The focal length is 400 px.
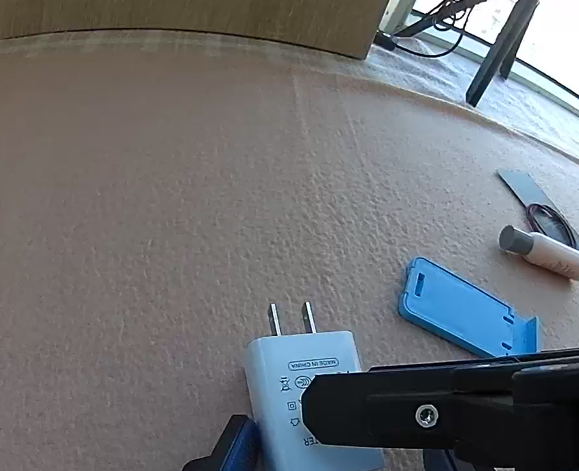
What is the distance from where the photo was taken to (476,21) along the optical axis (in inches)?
19.87

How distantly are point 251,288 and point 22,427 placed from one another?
0.361 feet

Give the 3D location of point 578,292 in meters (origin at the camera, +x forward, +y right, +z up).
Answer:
(0.237, 0.210, -0.032)

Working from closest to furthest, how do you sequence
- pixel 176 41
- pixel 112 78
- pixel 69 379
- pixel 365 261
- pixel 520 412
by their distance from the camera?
pixel 520 412
pixel 69 379
pixel 365 261
pixel 112 78
pixel 176 41

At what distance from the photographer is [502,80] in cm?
51.2

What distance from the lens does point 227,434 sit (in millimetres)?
101

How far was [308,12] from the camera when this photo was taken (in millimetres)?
326

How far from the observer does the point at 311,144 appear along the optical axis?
0.25 m

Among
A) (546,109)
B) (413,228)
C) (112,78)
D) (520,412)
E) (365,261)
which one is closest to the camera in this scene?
(520,412)

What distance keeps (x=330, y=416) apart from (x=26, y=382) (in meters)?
0.11

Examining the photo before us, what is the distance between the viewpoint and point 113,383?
129 mm

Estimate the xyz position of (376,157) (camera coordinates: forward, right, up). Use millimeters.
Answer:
(256, 55, 52)

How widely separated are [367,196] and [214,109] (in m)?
0.11

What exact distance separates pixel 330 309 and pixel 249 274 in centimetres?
3.8

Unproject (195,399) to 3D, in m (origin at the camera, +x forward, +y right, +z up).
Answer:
(0.133, -0.035, -0.057)

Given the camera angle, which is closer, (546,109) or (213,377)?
(213,377)

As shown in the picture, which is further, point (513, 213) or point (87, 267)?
point (513, 213)

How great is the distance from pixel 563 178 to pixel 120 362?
42.9 centimetres

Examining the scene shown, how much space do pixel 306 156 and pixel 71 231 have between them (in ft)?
0.45

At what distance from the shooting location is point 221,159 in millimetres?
216

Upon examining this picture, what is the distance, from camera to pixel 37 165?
7.32 inches

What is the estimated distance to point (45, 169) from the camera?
0.18 metres
